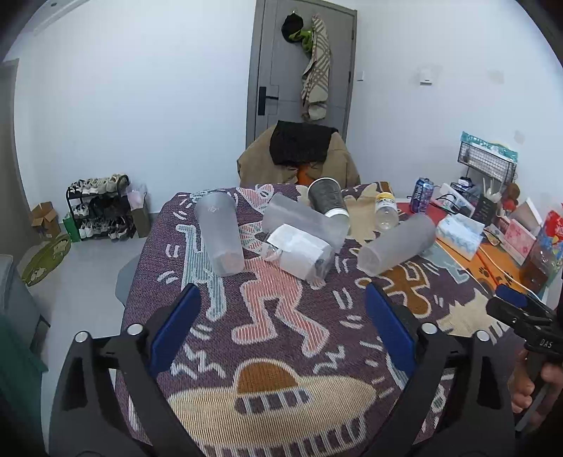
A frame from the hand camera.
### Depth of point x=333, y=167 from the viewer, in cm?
94.3

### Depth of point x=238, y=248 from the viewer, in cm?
33.1

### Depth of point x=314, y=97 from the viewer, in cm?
143.4

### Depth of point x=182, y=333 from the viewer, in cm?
8.6

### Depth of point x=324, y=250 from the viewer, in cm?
32.1

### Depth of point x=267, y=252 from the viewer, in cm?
35.4

